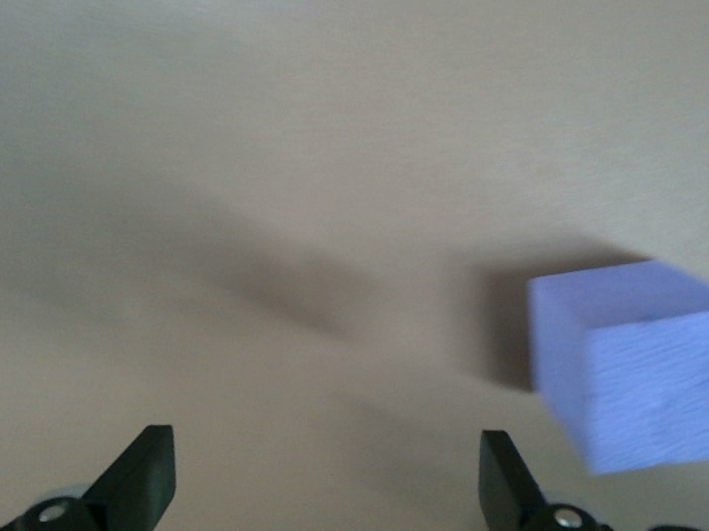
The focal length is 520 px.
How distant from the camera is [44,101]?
21.0 centimetres

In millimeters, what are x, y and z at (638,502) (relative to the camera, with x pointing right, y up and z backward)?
(144, -120, -261)

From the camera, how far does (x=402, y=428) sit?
0.249m

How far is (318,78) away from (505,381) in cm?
15.9

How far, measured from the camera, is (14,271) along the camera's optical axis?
22.8cm

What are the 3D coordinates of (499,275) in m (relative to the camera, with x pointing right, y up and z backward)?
(0.064, -0.004, -0.229)

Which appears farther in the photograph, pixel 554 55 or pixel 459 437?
pixel 459 437

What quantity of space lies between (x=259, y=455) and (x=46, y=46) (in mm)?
200

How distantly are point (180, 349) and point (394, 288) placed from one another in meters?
0.101

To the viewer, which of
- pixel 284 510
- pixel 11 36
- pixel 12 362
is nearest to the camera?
pixel 11 36

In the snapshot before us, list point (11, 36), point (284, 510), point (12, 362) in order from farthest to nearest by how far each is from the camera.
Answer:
point (284, 510) → point (12, 362) → point (11, 36)

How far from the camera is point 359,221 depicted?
223mm

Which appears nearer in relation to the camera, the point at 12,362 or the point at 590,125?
the point at 590,125

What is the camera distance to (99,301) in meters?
0.232

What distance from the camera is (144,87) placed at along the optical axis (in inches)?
8.21

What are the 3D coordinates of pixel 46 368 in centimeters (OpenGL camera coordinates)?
(-14.2, -4.7, -24.0)

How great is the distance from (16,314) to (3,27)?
120mm

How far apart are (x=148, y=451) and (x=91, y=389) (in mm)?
129

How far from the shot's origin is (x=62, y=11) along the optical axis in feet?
0.659

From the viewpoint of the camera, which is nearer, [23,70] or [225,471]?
[23,70]

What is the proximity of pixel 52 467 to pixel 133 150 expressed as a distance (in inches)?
6.33

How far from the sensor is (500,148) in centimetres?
21.5

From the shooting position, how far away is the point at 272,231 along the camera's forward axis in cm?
22.4
